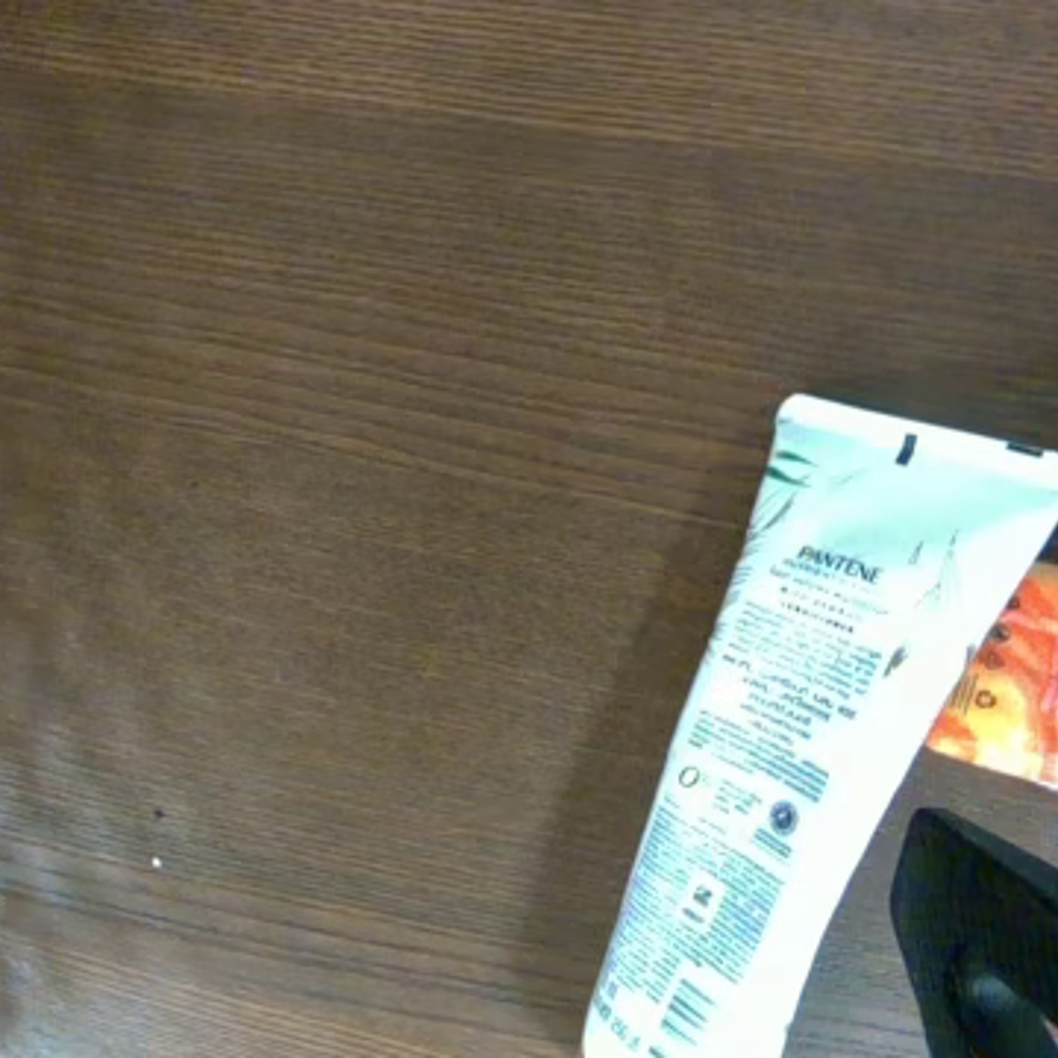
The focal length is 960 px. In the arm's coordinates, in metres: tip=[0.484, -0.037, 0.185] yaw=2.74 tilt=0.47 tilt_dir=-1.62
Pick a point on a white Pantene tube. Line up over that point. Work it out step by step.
White Pantene tube: pixel (909, 509)
Where the gripper would land: (538, 632)
Offset right in the picture ≈ 0.092 m
Offset up in the picture ≈ 0.038 m
Picture right, in the arm's axes = (cos(yaw), sin(yaw)) = (cos(2.74), sin(2.74)) = (-0.920, 0.391)
Picture up, in the arm's axes = (-sin(yaw), cos(yaw)) = (-0.391, -0.920)
Move = offset right × picture right + offset up × picture up = 0.092 × (-0.920, 0.391) + 0.038 × (-0.391, -0.920) = (-0.099, 0.001) m
New position = tip + move = (0.484, -0.037) + (-0.099, 0.001) = (0.385, -0.036) m
Distance to move = √((-0.099)² + 0.001²) = 0.099 m
Lined up already (within 0.02 m)? 0.099 ≥ 0.02, so no
